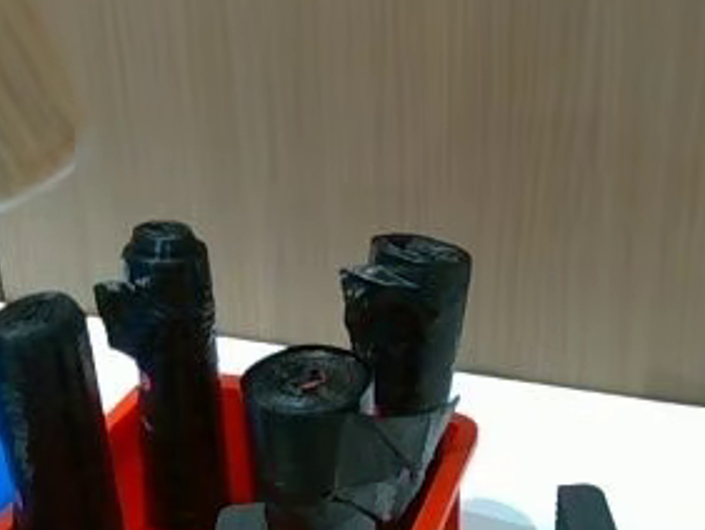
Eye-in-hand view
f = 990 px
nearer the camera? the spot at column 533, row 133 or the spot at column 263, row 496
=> the spot at column 263, row 496
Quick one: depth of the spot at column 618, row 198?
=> 57.0 cm
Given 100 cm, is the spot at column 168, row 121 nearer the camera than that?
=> yep
